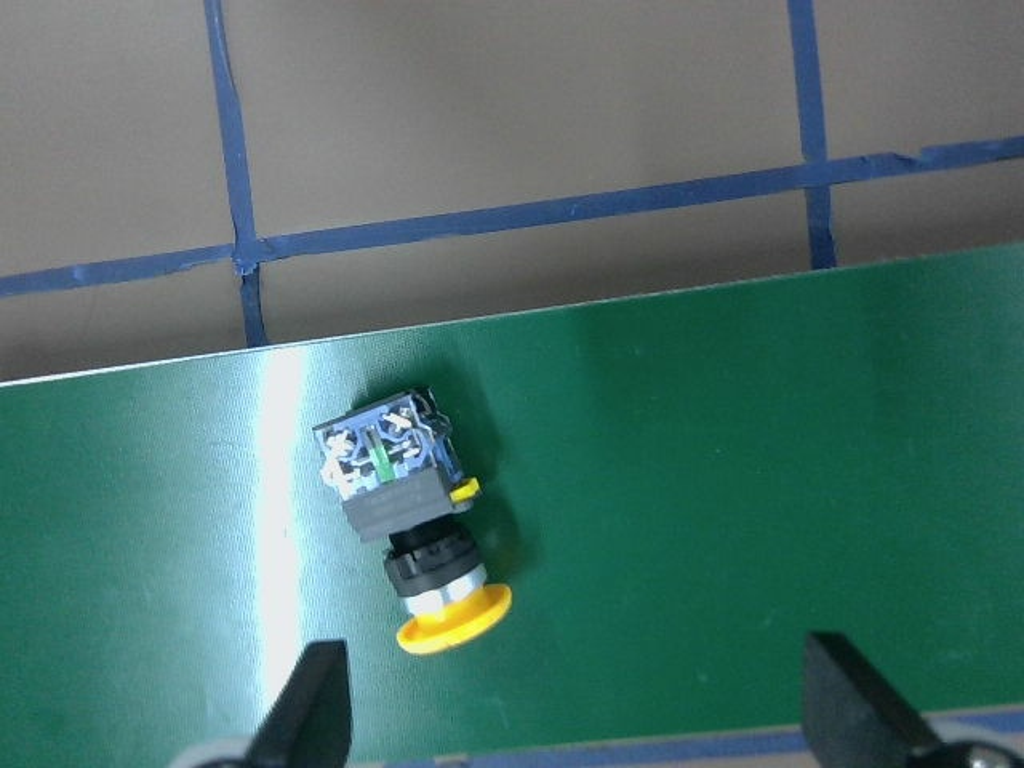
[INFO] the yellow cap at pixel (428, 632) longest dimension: 38 mm
